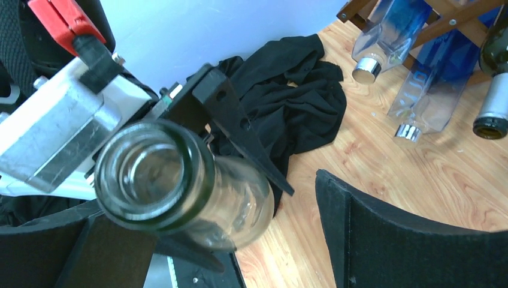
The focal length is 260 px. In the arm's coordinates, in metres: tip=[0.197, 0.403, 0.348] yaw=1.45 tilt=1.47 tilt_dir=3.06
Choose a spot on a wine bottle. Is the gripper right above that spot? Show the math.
Wine bottle: pixel (491, 122)
Going straight down, the gripper lands at: (326, 265)
Gap right in the image ≈ 0.203 m
Gap up in the image ≈ 0.094 m
Image right, in the arm's axes = (cos(yaw), sin(yaw)) = (cos(1.45), sin(1.45)) = (0.121, 0.993)
Image up, in the arm's axes = (-sin(yaw), cos(yaw)) = (-0.993, 0.121)
Move = gap right × image right + gap up × image up = 0.203 × (0.121, 0.993) + 0.094 × (-0.993, 0.121) = (-0.069, 0.213) m
Target = tip + move = (0.197, 0.403) + (-0.069, 0.213) = (0.128, 0.616) m
Length of the move = √((-0.069)² + 0.213²) = 0.224 m
Lined up (within 0.02 m)? 0.224 ≥ 0.02, so no
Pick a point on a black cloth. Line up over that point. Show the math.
Black cloth: pixel (295, 114)
Going straight down, the gripper lands at: (326, 265)
Gap right in the image ≈ -0.009 m
Gap up in the image ≈ 0.261 m
Image right, in the arm's axes = (cos(yaw), sin(yaw)) = (cos(1.45), sin(1.45)) = (0.121, 0.993)
Image up, in the arm's axes = (-sin(yaw), cos(yaw)) = (-0.993, 0.121)
Move = gap right × image right + gap up × image up = -0.009 × (0.121, 0.993) + 0.261 × (-0.993, 0.121) = (-0.260, 0.023) m
Target = tip + move = (0.197, 0.403) + (-0.260, 0.023) = (-0.063, 0.426) m
Length of the move = √((-0.260)² + 0.023²) = 0.261 m
Lined up before moving (within 0.02 m)? 0.261 ≥ 0.02, so no
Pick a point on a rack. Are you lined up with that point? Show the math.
Rack: pixel (456, 14)
Going straight down, the gripper lands at: (326, 265)
Gap right in the image ≈ 0.231 m
Gap up in the image ≈ 0.252 m
Image right, in the arm's axes = (cos(yaw), sin(yaw)) = (cos(1.45), sin(1.45)) = (0.121, 0.993)
Image up, in the arm's axes = (-sin(yaw), cos(yaw)) = (-0.993, 0.121)
Move = gap right × image right + gap up × image up = 0.231 × (0.121, 0.993) + 0.252 × (-0.993, 0.121) = (-0.222, 0.260) m
Target = tip + move = (0.197, 0.403) + (-0.222, 0.260) = (-0.025, 0.663) m
Length of the move = √((-0.222)² + 0.260²) = 0.342 m
Lined up (within 0.02 m)? 0.342 ≥ 0.02, so no
